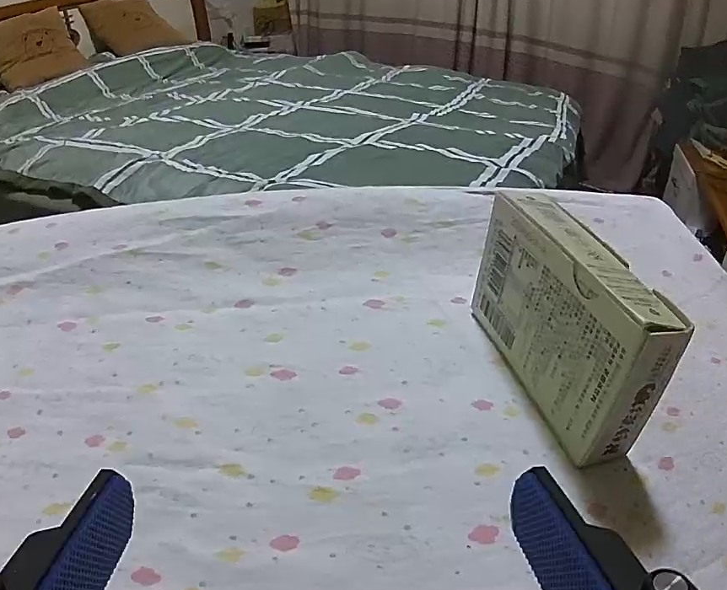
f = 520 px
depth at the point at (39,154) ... 1102mm
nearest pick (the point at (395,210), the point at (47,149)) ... the point at (395,210)
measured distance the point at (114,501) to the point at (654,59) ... 3116mm
